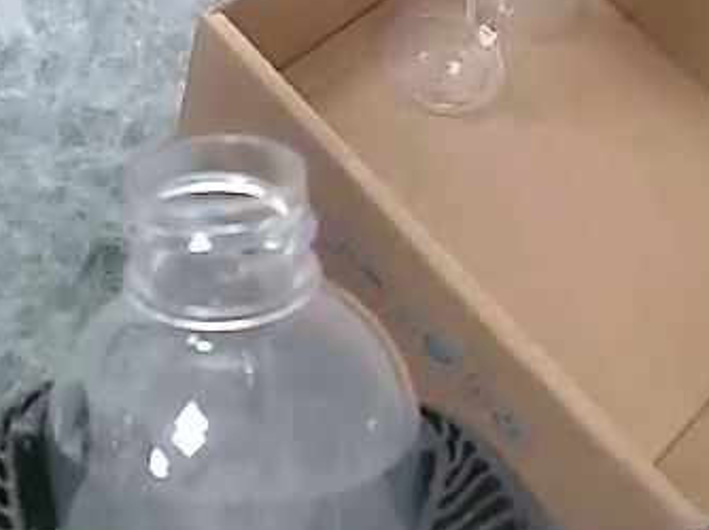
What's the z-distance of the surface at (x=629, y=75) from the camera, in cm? 32.0 centimetres
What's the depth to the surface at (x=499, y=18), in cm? 30.6 centimetres
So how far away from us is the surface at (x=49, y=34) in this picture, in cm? 27.0 centimetres
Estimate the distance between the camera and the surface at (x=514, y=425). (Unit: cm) 22.9 centimetres
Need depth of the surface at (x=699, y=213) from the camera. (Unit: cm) 30.4 centimetres
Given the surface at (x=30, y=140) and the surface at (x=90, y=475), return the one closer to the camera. the surface at (x=90, y=475)
